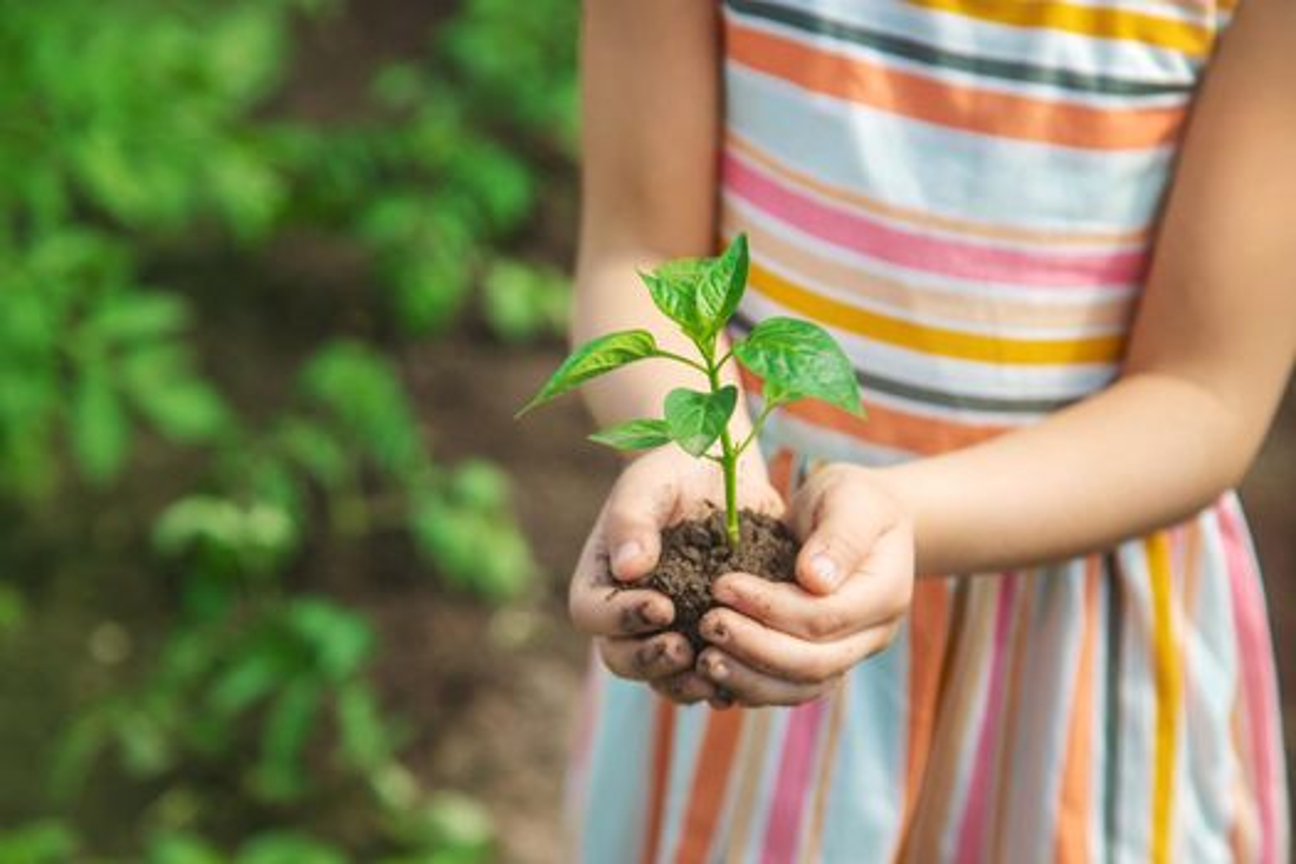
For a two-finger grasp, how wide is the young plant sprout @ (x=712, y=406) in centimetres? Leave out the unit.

10.8

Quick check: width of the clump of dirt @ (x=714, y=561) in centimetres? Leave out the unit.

5.9

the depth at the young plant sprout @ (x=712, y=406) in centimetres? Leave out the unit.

102.4

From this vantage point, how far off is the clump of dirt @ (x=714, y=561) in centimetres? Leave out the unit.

108.1

